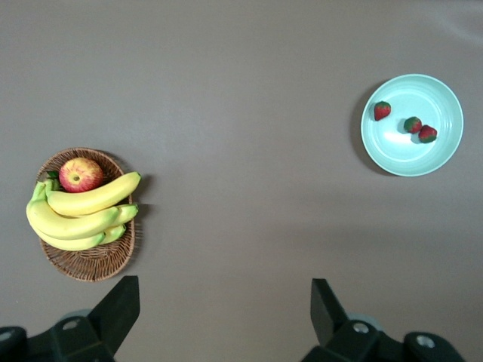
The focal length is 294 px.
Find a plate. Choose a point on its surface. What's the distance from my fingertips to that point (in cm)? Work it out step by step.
Where the fingertips would meet: pixel (225, 294), depth ≈ 16.4 cm
Plate: pixel (399, 155), depth ≈ 59.1 cm
Forward = object depth - fingertip depth = 59.1 - 16.4 = 42.7 cm
Right of the fingertips ≈ 32.7 cm
Down from the fingertips ≈ -12.0 cm
Straight-line distance = sqrt(forward^2 + right^2 + down^2) = sqrt(42.7^2 + 32.7^2 + (-12.0)^2) = 55.1 cm
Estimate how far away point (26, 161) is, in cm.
62.2
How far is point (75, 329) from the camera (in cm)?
10.2
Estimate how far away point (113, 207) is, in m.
0.551
